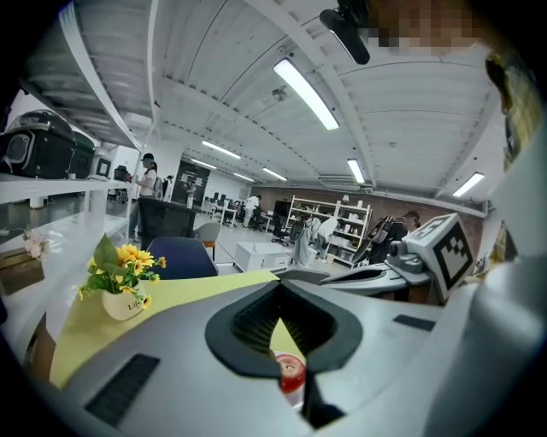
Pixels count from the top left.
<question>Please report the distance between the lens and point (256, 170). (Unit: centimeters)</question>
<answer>490.1 cm</answer>
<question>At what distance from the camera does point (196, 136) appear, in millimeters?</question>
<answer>3410 mm</answer>
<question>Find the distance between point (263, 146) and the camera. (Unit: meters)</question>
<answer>3.484 m</answer>
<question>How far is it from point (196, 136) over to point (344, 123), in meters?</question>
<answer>4.219 m</answer>
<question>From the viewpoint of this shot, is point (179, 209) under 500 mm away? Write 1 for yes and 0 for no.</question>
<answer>0</answer>
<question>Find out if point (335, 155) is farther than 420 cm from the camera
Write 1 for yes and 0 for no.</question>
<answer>0</answer>
